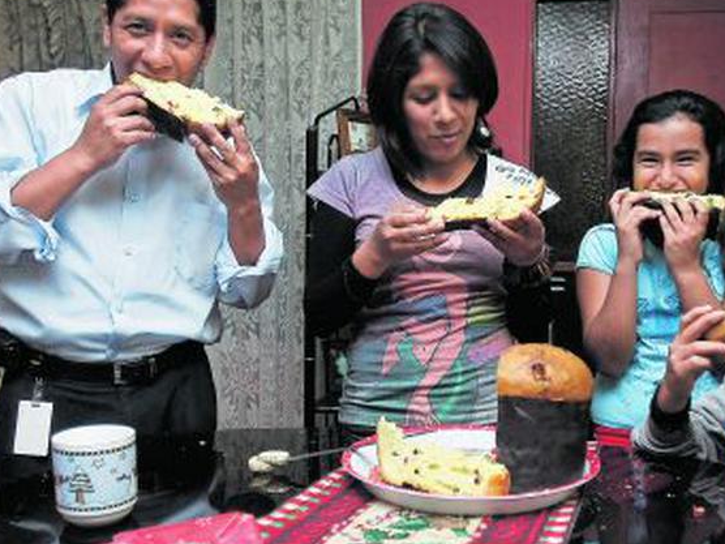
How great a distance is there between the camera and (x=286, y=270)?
3.97 m

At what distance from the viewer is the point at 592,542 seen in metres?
0.85

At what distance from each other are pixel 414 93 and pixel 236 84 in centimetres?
274

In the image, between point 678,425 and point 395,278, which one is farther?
point 395,278

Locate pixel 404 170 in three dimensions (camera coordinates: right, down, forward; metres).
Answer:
(0.09, -0.21, 1.56)

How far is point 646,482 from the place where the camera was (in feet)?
3.41

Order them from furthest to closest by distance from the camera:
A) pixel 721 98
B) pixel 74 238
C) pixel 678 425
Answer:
pixel 721 98
pixel 74 238
pixel 678 425

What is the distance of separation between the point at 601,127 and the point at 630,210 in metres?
2.24

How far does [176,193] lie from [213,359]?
2.72 meters

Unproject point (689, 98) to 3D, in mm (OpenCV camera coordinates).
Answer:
(702, -372, 1549)

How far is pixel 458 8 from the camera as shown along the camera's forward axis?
11.8 ft

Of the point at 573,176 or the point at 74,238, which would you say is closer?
the point at 74,238

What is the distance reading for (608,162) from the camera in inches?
142

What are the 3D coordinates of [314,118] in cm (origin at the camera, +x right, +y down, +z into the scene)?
(-24, -78, 385)

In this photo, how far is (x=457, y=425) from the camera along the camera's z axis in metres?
1.23

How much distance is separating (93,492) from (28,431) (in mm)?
427

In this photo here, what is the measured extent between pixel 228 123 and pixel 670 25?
2747 millimetres

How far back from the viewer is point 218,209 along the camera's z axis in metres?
1.53

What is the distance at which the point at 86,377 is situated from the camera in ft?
4.60

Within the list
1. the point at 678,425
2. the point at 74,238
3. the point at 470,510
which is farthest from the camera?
the point at 74,238

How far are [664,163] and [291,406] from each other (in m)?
2.84

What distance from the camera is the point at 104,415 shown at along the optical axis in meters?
1.39
